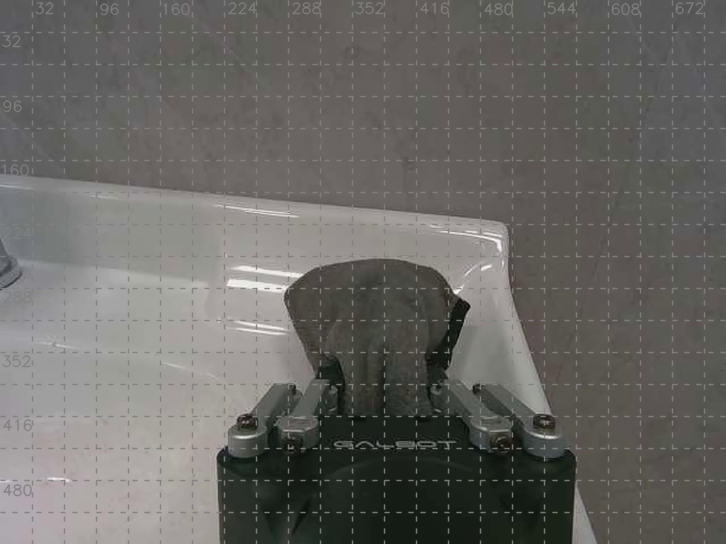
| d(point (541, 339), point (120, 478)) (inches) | 13.1 |
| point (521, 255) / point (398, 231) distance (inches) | 4.1 |
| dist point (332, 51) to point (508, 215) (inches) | 6.9 |
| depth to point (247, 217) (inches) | 13.5 |
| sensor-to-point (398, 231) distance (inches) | 13.1 |
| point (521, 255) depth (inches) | 14.0 |
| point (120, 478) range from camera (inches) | 9.5 |
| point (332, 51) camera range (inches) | 11.9 |
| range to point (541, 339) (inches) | 15.3 |
